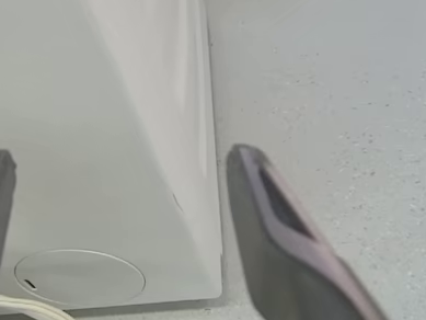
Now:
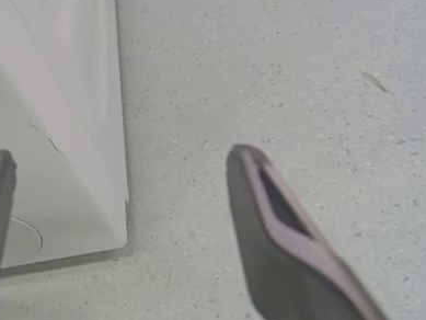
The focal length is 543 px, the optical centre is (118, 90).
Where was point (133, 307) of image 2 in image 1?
out of view
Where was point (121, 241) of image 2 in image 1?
[216, 291]
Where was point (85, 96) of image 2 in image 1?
[193, 153]
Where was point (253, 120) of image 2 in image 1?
[345, 186]
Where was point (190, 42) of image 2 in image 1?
[281, 106]
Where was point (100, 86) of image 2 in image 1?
[202, 143]
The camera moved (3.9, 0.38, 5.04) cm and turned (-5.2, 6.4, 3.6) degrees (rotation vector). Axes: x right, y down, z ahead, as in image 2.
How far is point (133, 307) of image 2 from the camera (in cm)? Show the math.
In image 1: out of view, so can't triangulate
Estimated depth ~ 44.6 cm
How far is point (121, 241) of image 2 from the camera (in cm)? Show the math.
In image 1: (216, 291)
Lens distortion: small
Without the rotation = (216, 291) rotated by (5.2, -6.4, -3.6) degrees = (163, 230)
Disparity in x = 163 - 121 = 42 px
Pixels from centre = 163 - 118 = 45 px
Depth = (focal length * move right - pixels from centre * move ahead) / disparity = (543 * 3.9 - 45 * 5.04) / 42 = (2117.7 - 226.8) / 42 = 1890.9 / 42 = 45.0 cm
